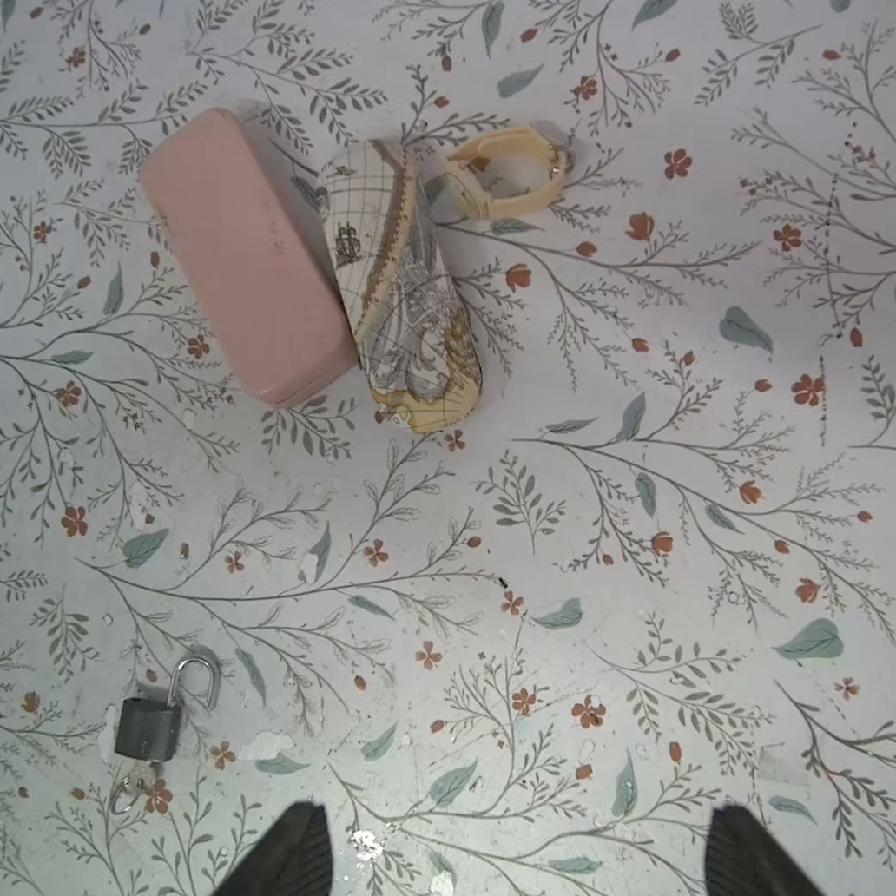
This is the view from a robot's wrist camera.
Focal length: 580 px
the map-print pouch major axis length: 159 millimeters.
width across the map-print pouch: 59 millimeters.
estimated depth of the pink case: 328 millimeters.
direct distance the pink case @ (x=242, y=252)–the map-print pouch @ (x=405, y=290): 101 millimeters.
